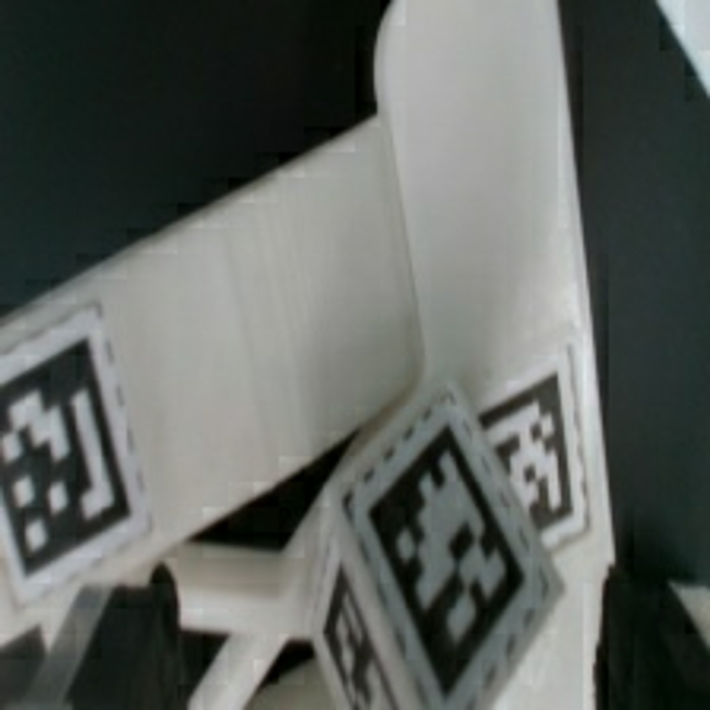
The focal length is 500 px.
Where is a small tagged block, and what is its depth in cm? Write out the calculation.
Position in the image: (438, 581)
Edges: (314, 620), (524, 515)
Size in pixels = √((524 - 314)² + (620 - 515)²) = 235 px
Physical size ≈ 4.2 cm
Depth = focal length · physical size / size in pixels = 500 · 4.2 / 235 = 8.9 cm
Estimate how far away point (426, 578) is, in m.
0.084
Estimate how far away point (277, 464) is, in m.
0.095
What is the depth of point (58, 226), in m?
0.111
